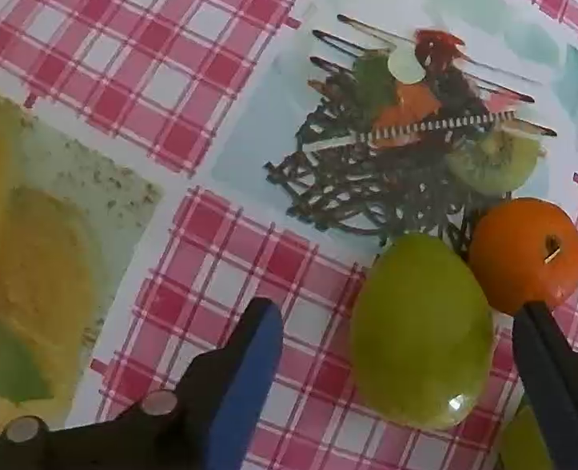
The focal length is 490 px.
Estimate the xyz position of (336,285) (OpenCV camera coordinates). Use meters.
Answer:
(0.014, 0.015, 0.147)

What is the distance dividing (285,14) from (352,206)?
0.069 meters

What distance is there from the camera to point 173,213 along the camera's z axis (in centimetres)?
14.4

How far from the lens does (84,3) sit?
0.481 ft

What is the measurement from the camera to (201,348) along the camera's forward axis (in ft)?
0.461

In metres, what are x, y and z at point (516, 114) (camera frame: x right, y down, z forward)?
(0.082, -0.043, 0.160)

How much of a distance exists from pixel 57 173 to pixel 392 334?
108 mm

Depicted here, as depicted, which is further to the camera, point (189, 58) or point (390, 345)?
point (189, 58)

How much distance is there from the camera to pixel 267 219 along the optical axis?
0.147 meters

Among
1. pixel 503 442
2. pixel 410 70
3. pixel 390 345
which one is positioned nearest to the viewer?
pixel 390 345

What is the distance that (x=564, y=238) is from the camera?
12.6cm

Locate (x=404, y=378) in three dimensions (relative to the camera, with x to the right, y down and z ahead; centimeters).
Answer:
(2.7, 3.5, 11.4)

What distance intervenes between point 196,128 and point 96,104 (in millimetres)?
34

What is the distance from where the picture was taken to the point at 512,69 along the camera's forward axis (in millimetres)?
162

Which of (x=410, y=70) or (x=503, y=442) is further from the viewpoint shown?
(x=410, y=70)

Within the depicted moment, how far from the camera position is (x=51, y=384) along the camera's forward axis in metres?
0.133

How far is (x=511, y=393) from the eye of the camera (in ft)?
0.488

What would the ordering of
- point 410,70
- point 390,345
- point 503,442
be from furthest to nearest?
point 410,70 → point 503,442 → point 390,345

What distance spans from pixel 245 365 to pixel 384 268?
49 millimetres

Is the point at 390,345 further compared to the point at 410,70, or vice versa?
the point at 410,70

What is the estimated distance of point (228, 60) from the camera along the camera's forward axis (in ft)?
0.493

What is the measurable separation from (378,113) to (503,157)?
47 mm

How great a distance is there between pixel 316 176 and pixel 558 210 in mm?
75
